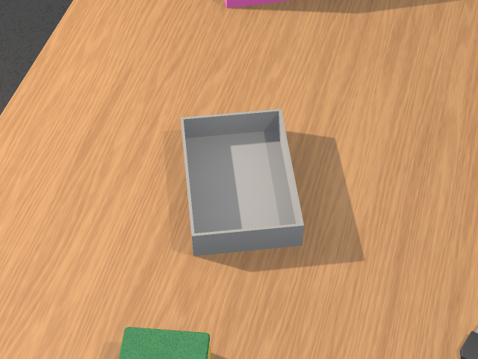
Prompt: Say which is nearer to the lens: the spot at (x=340, y=328) or the spot at (x=273, y=132). Tell me briefly.
Response: the spot at (x=340, y=328)

Prompt: What is the depth value of the tray at (x=240, y=182), in meters? No need to be exact. Tell me briefly.
Response: Estimated at 0.79 meters.

Prompt: How far off is the tray at (x=240, y=182) from the spot at (x=184, y=149), in meters? No need to be exact. Tell me briefly.
Response: My estimate is 0.06 meters.

